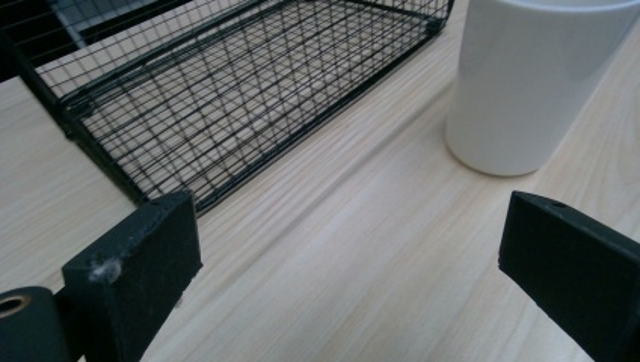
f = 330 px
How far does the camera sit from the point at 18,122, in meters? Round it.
Approximately 0.30 meters.
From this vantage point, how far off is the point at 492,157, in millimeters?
Around 188 millimeters.
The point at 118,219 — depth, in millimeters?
About 210 millimeters.
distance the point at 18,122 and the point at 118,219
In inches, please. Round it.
They're about 8 inches apart.
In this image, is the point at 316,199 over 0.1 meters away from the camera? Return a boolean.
True
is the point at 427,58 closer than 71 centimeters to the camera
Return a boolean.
True
